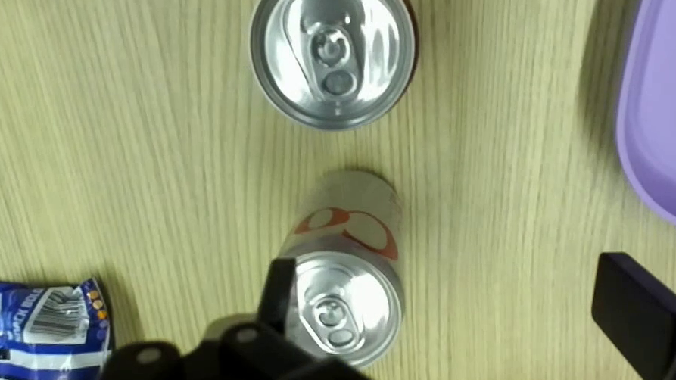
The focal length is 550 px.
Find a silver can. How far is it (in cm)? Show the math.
Position in the image: (332, 27)
Edge pixels: (250, 42), (415, 42)
Size in the image = 415 - 250 = 165 px
Physical size ~ 5.4 cm
Depth = focal length * physical size / size in the image = 550 * 5.4 / 165 = 18.0 cm
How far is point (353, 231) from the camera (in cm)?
21.9
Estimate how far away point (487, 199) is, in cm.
29.9
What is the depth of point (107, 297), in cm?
34.8
